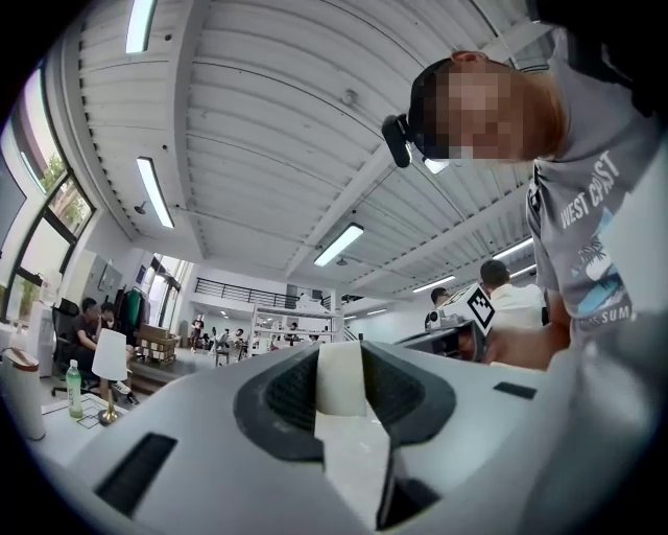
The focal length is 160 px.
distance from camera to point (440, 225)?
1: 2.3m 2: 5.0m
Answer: 1: 2.3m
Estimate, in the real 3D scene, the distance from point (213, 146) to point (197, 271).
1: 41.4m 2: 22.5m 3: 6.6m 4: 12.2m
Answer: 3: 6.6m
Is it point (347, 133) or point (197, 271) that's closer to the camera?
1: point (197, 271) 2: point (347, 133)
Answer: 2: point (347, 133)
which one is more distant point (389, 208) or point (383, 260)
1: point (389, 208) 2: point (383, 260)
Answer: 2: point (383, 260)
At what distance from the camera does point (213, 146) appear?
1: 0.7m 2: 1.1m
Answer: 2: 1.1m
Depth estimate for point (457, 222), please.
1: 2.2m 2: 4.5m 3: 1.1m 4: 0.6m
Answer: 1: 2.2m
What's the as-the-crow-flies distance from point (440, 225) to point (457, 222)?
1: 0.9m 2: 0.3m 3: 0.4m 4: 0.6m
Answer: 2: 0.3m
